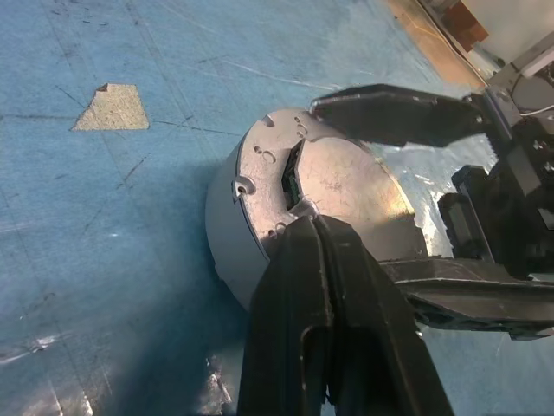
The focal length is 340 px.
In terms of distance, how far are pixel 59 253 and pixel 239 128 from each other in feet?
0.345

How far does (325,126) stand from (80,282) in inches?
4.26

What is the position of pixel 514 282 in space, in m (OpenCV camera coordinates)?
(0.071, 0.022, 0.102)

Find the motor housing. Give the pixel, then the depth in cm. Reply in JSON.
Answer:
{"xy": [227, 217], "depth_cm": 10.8}

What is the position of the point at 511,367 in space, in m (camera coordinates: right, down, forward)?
(0.151, 0.103, 0.220)

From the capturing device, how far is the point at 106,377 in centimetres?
8.8

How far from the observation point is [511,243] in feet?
0.425

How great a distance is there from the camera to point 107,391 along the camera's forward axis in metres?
0.086

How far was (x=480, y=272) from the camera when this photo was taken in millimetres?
100

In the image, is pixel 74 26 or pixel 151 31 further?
pixel 151 31

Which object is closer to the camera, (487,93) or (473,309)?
(473,309)

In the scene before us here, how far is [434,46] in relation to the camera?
685mm

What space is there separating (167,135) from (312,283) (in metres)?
0.105

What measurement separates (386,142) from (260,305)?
11.8 cm

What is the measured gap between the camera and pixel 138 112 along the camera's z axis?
14.1 cm

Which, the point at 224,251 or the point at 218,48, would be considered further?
the point at 218,48

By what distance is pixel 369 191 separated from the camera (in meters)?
0.134

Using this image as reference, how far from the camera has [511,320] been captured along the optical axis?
9.4 cm
